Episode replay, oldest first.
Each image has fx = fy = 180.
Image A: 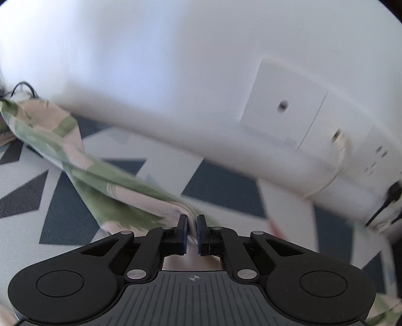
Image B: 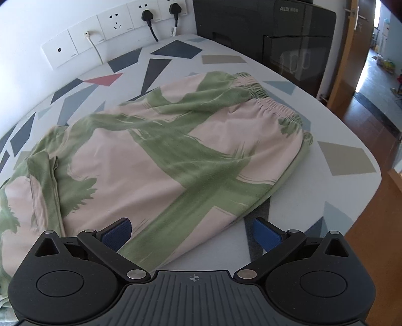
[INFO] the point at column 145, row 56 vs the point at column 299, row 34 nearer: the point at column 299, row 34
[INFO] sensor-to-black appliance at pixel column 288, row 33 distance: 26 cm
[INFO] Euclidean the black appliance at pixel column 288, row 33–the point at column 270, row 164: 32 cm
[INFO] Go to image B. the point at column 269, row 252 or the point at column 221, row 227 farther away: the point at column 221, row 227
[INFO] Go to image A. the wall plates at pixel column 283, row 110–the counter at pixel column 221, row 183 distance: 12 cm
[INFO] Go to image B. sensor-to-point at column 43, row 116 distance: 34 cm
